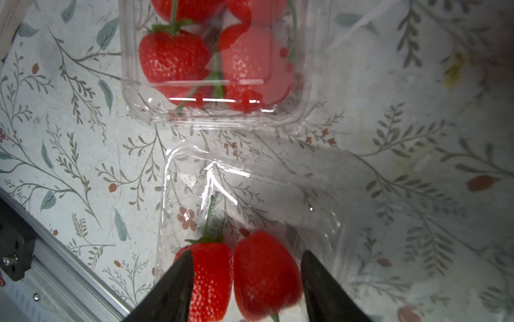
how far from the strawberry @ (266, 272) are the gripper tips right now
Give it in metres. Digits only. 0.011
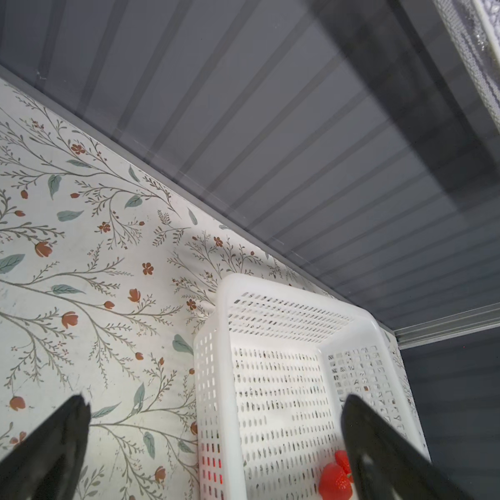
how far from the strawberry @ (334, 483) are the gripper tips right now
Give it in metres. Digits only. 0.384
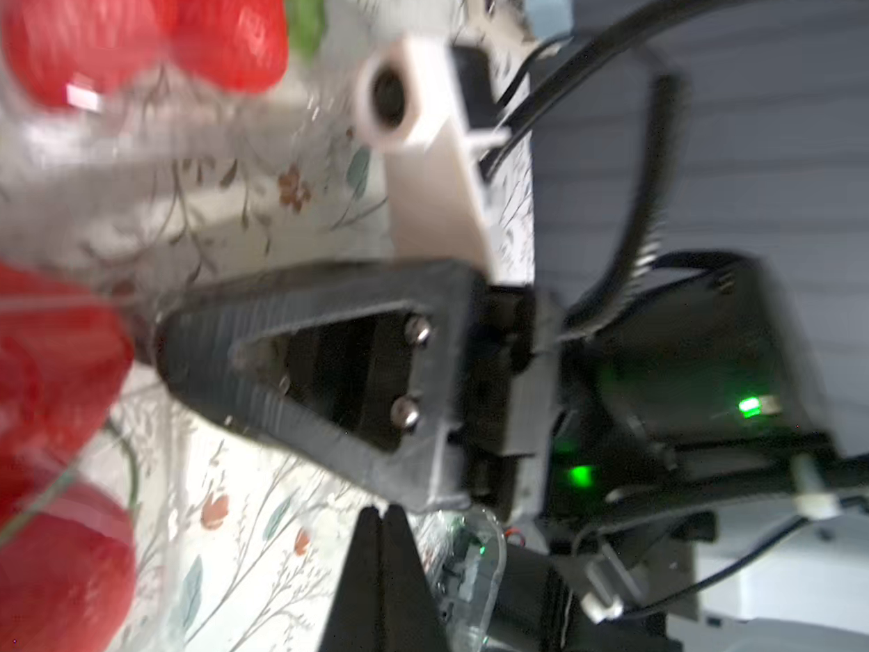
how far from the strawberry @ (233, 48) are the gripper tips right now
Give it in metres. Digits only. 0.110
